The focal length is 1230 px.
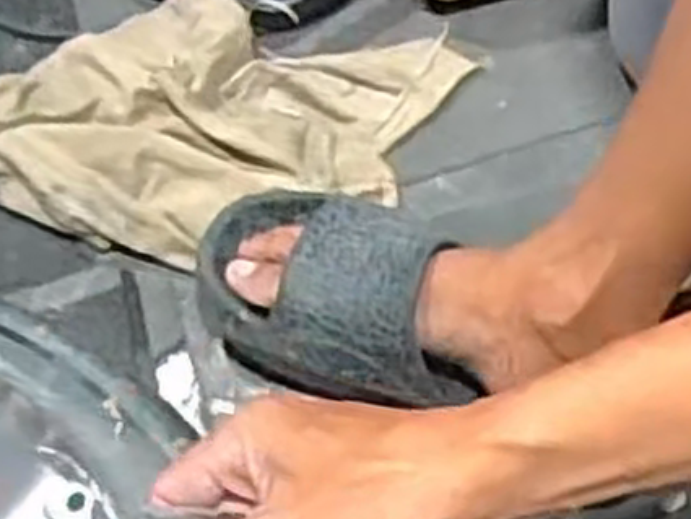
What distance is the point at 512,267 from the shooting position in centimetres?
63.7

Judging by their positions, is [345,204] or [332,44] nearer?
[345,204]

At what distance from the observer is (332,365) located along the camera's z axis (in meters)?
0.676

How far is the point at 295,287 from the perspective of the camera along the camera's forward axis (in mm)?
674

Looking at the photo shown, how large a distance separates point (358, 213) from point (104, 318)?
0.171m

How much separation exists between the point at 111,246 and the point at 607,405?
442mm

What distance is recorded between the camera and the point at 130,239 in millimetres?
759

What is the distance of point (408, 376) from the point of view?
66.9 centimetres

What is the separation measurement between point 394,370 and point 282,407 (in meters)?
0.231

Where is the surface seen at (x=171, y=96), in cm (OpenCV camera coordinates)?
(-10.9, -10.2, 76.7)

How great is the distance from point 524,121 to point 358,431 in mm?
439

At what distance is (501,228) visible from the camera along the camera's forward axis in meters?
0.784

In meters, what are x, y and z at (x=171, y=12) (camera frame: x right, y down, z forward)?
(-0.114, -0.162, 0.802)

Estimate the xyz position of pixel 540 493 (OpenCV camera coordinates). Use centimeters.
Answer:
(6.3, 7.5, 39.9)

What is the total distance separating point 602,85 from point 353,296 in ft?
0.937

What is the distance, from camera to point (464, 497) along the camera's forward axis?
400mm

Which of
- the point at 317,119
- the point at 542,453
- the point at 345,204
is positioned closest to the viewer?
the point at 542,453

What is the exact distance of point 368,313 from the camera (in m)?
0.651

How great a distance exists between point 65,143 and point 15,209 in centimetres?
5.6

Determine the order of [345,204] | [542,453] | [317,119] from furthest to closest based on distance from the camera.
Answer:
[317,119] → [345,204] → [542,453]

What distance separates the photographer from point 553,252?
24.29 inches

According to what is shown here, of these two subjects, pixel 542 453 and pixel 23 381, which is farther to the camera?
pixel 23 381
